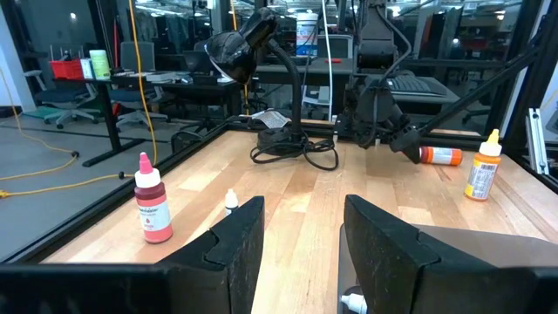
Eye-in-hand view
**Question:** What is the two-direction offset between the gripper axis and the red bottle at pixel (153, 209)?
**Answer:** 17.0 cm to the left, then 12.1 cm down.

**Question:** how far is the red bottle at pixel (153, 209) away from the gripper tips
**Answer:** 29.5 cm.

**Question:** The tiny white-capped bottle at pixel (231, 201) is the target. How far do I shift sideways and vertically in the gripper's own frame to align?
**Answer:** 8.3 cm to the left, then 13.8 cm down.

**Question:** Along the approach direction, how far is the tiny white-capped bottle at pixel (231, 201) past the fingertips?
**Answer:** 26.4 cm.

